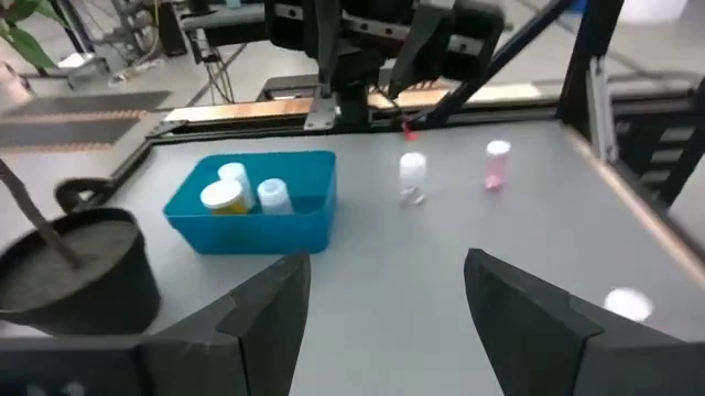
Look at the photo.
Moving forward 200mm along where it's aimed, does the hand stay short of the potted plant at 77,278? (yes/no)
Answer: no
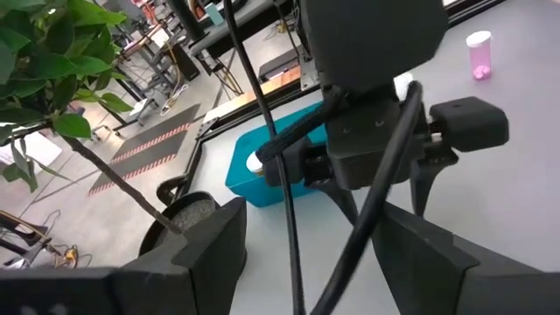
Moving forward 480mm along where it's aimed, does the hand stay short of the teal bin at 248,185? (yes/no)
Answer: no
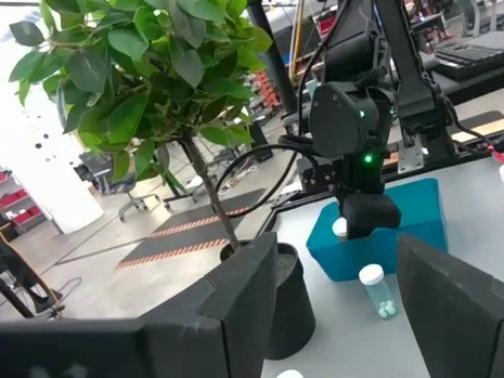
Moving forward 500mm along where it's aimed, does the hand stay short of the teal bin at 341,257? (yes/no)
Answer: no
